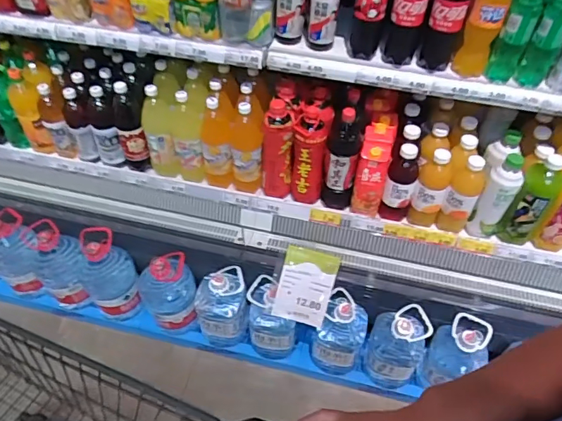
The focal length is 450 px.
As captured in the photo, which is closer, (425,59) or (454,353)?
(425,59)

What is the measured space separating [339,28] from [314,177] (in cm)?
37.9

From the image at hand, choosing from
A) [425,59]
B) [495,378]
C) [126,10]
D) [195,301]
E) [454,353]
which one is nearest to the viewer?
[495,378]

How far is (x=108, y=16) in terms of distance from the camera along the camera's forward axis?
1136 mm

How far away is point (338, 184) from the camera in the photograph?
1.210 metres

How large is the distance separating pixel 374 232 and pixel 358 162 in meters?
0.222

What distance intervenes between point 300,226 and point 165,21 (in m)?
0.635

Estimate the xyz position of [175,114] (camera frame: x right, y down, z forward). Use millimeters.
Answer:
(-284, -258, 1225)

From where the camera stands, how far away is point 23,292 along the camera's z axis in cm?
144.4

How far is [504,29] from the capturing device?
90.5 centimetres

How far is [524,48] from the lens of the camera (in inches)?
36.27

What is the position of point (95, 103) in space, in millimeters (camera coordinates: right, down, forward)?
(-516, -297, 1267)

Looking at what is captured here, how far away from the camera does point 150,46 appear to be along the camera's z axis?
3.780 ft

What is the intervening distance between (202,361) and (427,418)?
105.9 centimetres

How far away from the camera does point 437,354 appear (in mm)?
1225

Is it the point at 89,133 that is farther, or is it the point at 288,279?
the point at 89,133

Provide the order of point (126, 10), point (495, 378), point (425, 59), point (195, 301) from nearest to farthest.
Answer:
point (495, 378) < point (425, 59) < point (126, 10) < point (195, 301)

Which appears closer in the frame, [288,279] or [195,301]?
[288,279]

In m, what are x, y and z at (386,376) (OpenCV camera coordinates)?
(0.294, 0.464, 1.270)

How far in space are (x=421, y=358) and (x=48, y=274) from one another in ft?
3.536

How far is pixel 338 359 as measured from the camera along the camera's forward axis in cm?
124.7

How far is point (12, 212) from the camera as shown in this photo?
1311 millimetres

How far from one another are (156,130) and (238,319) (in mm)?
591
